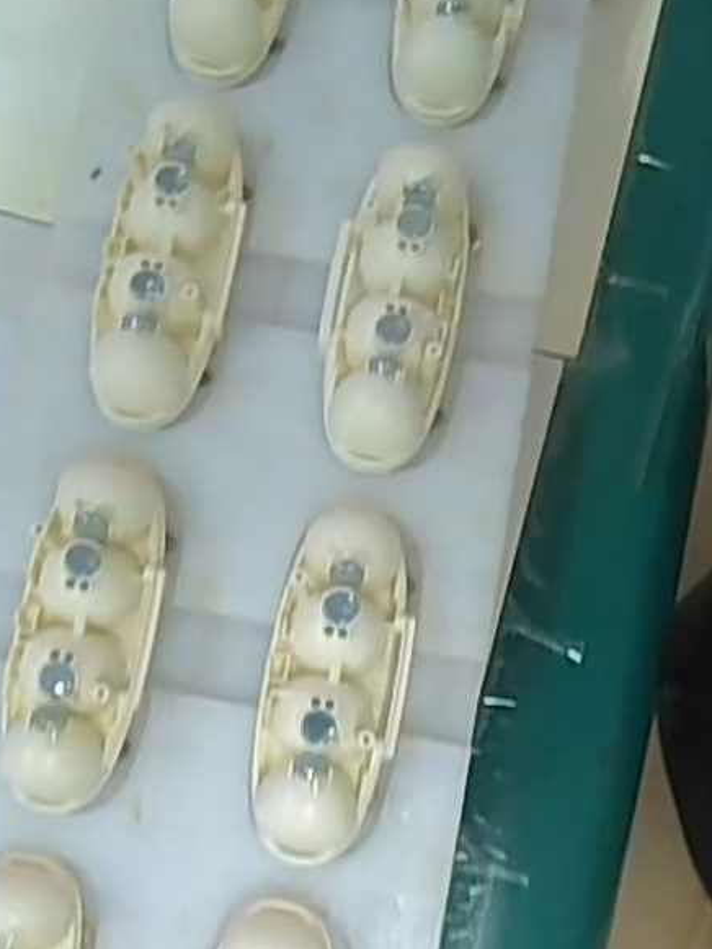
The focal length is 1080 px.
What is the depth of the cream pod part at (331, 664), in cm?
19.3
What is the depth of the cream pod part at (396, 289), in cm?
20.6
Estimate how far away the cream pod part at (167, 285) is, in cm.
20.6
